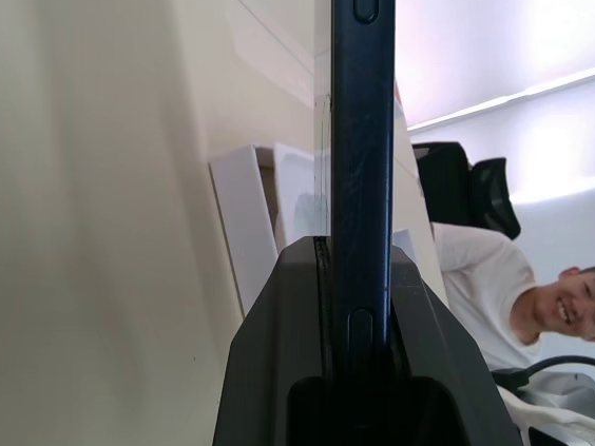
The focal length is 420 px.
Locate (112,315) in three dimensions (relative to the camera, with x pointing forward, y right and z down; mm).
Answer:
(113, -50, 25)

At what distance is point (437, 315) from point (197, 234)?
10.5cm

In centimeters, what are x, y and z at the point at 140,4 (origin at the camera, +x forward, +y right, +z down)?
(15.4, -6.0, -8.3)

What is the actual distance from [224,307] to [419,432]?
0.108 m

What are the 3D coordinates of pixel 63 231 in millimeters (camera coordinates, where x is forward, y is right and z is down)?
(105, -60, 2)

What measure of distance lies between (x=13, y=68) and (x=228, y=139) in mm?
95

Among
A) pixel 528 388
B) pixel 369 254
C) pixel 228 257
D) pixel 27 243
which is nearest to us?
pixel 369 254

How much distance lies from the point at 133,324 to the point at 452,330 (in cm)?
8.9

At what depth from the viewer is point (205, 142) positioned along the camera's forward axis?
171mm

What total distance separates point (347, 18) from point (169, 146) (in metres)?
0.107

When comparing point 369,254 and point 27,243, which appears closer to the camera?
point 369,254

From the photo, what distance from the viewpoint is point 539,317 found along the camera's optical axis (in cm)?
94.4

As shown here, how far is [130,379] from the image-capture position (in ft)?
0.368

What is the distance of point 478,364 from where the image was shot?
6.2 cm

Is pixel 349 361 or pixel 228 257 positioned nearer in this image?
pixel 349 361

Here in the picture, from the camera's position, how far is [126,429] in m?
0.107

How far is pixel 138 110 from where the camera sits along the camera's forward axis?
0.463 feet

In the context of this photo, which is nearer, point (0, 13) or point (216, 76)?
point (0, 13)

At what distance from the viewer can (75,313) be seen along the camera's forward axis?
103 mm

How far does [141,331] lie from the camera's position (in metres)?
0.120

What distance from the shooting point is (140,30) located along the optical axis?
15.1 centimetres

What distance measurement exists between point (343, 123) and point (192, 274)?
4.03 inches

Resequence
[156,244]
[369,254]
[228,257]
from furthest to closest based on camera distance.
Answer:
[228,257], [156,244], [369,254]
